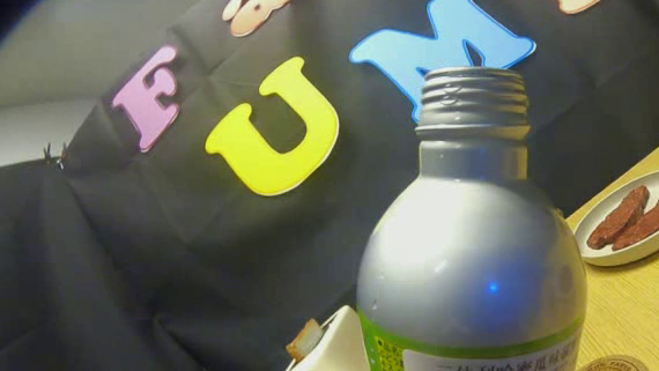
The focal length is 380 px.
Query: how much behind the plate at pixel column 645, row 216 is the spot at column 276, row 239
Result: around 47.6cm
Query: Could you estimate how far the bottle at pixel column 471, row 318 is from the camera?
Result: around 6.8cm
Query: Checking: how far is the spot at column 257, row 157 from my camera right now?
Result: around 85.0cm
